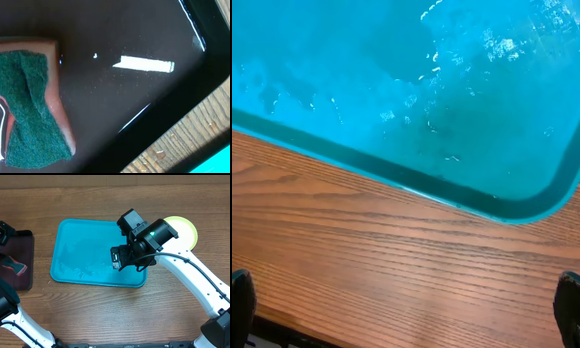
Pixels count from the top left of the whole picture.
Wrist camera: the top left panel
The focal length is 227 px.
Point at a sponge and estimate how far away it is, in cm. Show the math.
Location: (22, 110)
Endpoints: (9, 40), (32, 168)
Apparent size = sqrt((32 - 9)^2 + (168 - 40)^2) = 130 px
Actual size: about 9.5 cm
Depth = focal length * actual size / apparent size = 227 * 9.5 / 130 = 16.6 cm
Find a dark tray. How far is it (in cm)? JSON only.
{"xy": [154, 68], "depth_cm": 20.3}
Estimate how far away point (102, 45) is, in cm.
18.1
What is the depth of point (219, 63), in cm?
19.6
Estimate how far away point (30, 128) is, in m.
0.160
